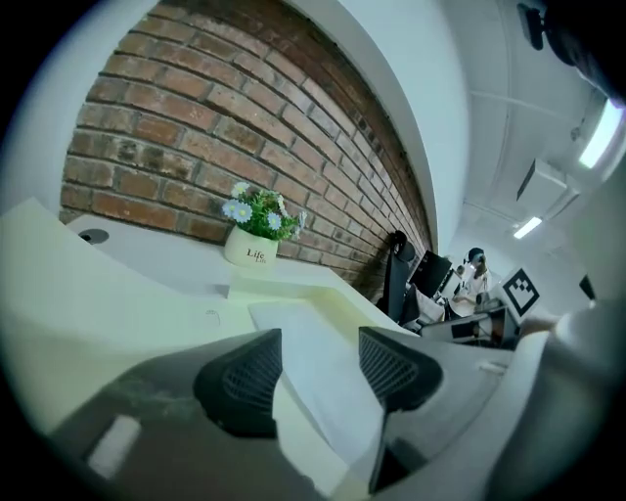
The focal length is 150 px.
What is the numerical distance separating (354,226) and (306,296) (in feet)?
1.471

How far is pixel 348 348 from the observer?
0.226 metres

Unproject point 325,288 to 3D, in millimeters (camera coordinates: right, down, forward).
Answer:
(19, 69, 284)

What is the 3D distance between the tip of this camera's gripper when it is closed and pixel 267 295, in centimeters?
15.9

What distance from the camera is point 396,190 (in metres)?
0.719

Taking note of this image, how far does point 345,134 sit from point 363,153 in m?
0.111

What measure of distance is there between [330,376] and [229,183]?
16.52 inches

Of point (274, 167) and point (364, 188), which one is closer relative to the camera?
point (274, 167)

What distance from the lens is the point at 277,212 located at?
31.1cm

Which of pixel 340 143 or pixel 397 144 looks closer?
pixel 340 143

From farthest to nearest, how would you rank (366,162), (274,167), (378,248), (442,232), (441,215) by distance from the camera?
(442,232) → (441,215) → (378,248) → (366,162) → (274,167)

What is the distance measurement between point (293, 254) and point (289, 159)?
0.304 m

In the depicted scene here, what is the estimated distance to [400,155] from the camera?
60.7 cm

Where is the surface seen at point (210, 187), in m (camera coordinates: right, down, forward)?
(-0.239, -0.150, 0.279)

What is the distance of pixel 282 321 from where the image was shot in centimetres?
22.1

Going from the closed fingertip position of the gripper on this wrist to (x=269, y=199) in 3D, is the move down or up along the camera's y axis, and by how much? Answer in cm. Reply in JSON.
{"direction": "up", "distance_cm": 18.1}

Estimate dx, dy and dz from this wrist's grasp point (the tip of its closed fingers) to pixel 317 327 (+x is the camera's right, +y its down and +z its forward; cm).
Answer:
(-0.5, 7.9, 13.7)

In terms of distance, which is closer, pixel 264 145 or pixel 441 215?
pixel 264 145

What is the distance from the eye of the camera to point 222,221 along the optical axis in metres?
0.329

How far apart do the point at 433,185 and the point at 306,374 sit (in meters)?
1.036

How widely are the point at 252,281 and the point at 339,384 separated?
18.8cm

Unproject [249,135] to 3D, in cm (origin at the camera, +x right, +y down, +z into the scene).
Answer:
(-15.3, -27.4, 27.3)

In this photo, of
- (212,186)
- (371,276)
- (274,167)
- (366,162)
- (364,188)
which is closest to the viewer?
(212,186)

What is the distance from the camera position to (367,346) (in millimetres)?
78

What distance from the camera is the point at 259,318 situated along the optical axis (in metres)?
0.203

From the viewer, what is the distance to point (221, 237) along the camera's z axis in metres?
0.343

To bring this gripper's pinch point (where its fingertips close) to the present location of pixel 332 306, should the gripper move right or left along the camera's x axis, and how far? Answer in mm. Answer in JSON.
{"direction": "right", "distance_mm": 25}
